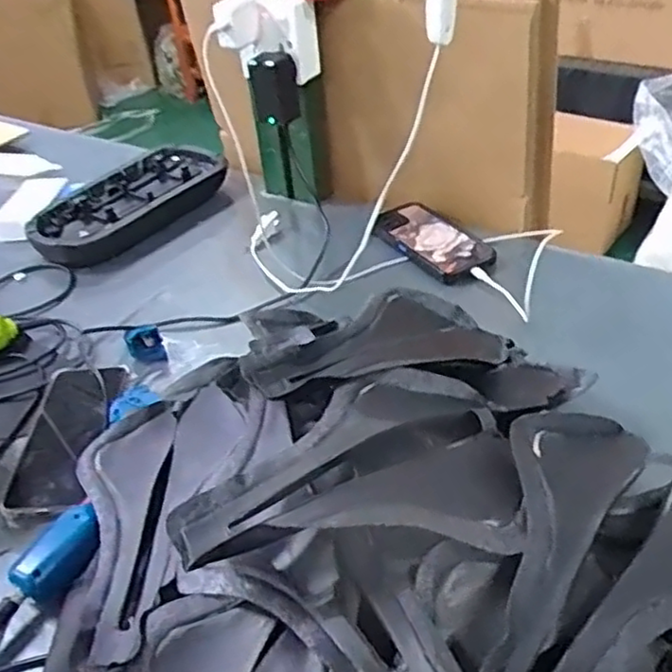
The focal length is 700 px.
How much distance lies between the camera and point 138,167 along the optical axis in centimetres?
101.5

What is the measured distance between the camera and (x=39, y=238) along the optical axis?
905 mm

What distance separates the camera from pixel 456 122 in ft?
2.70

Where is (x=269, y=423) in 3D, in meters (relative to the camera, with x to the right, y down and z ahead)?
(-0.047, 0.061, 0.491)

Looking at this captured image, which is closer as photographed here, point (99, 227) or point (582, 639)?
point (582, 639)

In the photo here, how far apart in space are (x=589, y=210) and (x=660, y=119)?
0.30 m

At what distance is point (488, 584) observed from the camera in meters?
0.40

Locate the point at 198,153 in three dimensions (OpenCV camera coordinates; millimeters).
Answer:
(-197, -260, 1001)

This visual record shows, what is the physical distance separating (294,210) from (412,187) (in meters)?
0.16

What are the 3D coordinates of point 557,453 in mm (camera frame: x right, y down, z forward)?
(144, 77, 456)

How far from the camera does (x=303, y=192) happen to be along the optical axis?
955mm

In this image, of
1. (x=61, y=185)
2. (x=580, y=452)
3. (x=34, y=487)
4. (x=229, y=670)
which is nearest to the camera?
(x=229, y=670)

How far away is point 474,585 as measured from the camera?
0.41 meters

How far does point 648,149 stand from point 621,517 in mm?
1622

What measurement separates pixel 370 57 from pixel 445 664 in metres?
0.72

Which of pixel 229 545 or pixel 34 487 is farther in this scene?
pixel 34 487

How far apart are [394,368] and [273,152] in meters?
0.50

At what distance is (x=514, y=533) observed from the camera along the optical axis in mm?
405

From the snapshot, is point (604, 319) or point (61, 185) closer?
point (604, 319)

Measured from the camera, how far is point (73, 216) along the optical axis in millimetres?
928

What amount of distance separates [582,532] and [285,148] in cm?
64.5

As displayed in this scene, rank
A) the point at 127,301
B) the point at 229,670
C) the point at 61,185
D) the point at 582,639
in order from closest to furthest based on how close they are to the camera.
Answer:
the point at 582,639 < the point at 229,670 < the point at 127,301 < the point at 61,185

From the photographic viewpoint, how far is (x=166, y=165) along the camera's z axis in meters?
1.01
